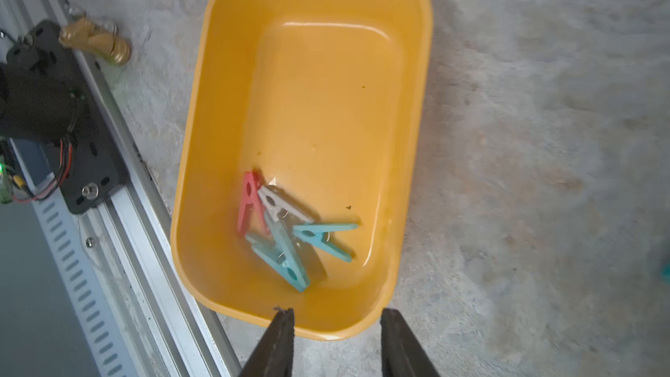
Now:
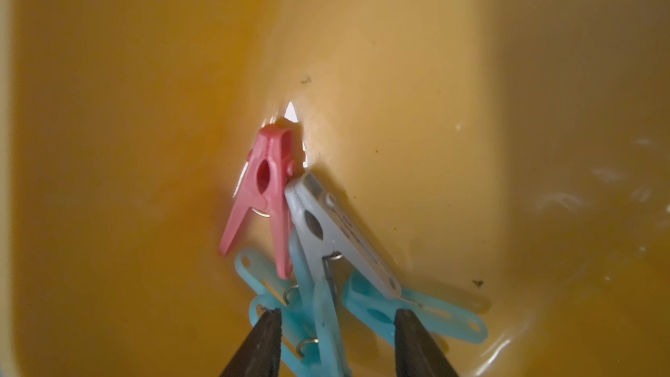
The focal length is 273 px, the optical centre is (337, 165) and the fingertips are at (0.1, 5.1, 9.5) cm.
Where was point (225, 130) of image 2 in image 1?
[232, 178]
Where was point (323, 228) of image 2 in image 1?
[274, 200]
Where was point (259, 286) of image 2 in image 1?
[255, 241]
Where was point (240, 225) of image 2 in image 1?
[243, 214]
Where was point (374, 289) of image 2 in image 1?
[303, 222]
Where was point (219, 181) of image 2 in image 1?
[233, 200]
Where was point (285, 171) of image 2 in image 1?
[256, 185]
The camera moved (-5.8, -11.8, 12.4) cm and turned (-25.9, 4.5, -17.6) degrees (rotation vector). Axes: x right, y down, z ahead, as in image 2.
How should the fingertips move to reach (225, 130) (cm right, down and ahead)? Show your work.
Same point in image 1: (232, 178)
Lens distortion: small
Without the rotation = (232, 178) rotated by (25.9, -4.5, 17.6) degrees = (214, 5)
Shift in y = 5 − 130 = -125 px
Pixels from centre = 5 − 165 = -160 px
Depth = (focal length × move down − pixels from centre × move ahead) ÷ shift = (273 × (-11.8) − (-160) × 12.4) ÷ (-125) = (-3221.4 − (-1984)) ÷ (-125) = -1237.4 ÷ (-125) = 9.9 cm
Right of the camera = (x − centre x) × depth ÷ focal length = (225 − 337) × 9.9 ÷ 273 = -4.1 cm
Down from the camera = (y − centre y) × depth ÷ focal length = (130 − 165) × 9.9 ÷ 273 = -1.3 cm
Offset = (right, down, depth) − fingertips = (-4.1, -1.3, 9.9) − (0.1, 5.1, 9.5) = (-4.2, -6.4, 0.4) cm
Between the fingers? no
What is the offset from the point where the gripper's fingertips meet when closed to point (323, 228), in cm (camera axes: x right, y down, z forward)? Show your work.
Same point in image 1: (274, 200)
Lens distortion: small
Without the rotation = (274, 200) rotated by (25.9, -4.5, 17.6) degrees = (258, 48)
Shift in y = 48 − 228 = -180 px
Pixels from centre = 48 − 165 = -117 px
Depth = (focal length × move down − pixels from centre × move ahead) ÷ shift = (273 × (-11.8) − (-117) × 12.4) ÷ (-180) = (-3221.4 − (-1450.8)) ÷ (-180) = -1770.6 ÷ (-180) = 9.8 cm
Right of the camera ≈ -0.5 cm
Down from the camera ≈ 2.1 cm
Offset = (right, down, depth) − fingertips = (-0.5, 2.1, 9.8) − (0.1, 5.1, 9.5) = (-0.6, -3.0, 0.3) cm
Between the fingers? no
